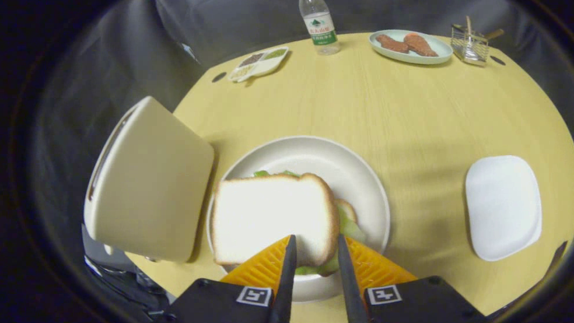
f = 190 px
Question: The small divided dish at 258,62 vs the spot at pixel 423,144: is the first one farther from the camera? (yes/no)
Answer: yes

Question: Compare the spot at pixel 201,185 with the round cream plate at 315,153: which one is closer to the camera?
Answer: round cream plate at 315,153

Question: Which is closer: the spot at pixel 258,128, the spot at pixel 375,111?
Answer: spot at pixel 375,111

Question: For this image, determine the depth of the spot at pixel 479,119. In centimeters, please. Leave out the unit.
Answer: 17.8

